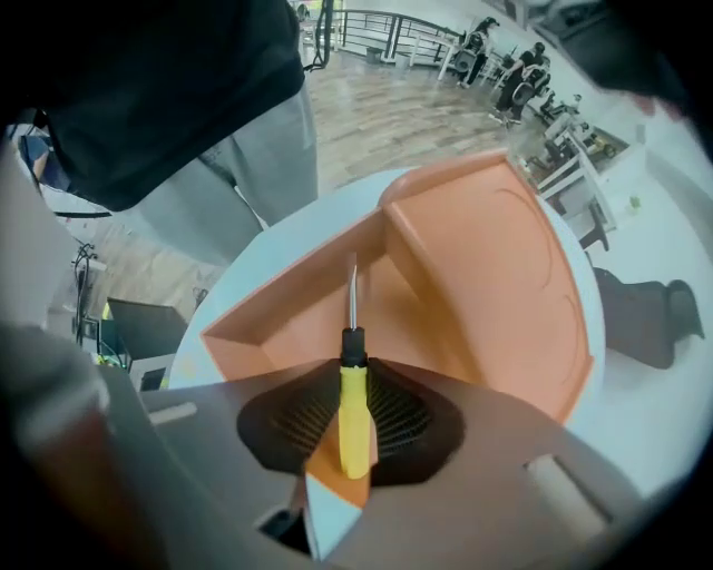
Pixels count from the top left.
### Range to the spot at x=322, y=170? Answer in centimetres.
103

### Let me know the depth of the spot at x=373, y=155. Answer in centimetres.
104

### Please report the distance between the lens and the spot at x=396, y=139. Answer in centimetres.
107

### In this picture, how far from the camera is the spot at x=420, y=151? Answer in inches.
41

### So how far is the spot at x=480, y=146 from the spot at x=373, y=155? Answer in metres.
1.05

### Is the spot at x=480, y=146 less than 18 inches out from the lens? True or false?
False.

